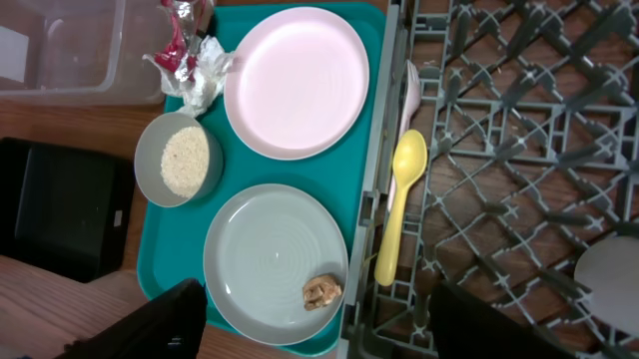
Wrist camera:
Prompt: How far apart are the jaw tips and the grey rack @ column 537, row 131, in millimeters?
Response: Looks like 303 millimetres.

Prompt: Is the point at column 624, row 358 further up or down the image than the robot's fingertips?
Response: In the image, the point at column 624, row 358 appears further down.

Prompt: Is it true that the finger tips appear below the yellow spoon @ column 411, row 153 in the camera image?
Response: Yes.

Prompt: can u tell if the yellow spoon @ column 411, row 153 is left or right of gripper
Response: Right for the yellow spoon.

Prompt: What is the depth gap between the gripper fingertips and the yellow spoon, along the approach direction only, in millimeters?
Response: 216 millimetres from the fingertips.

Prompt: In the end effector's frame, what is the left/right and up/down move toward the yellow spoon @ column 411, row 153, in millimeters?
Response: Move 88 millimetres to the right and 34 millimetres down.

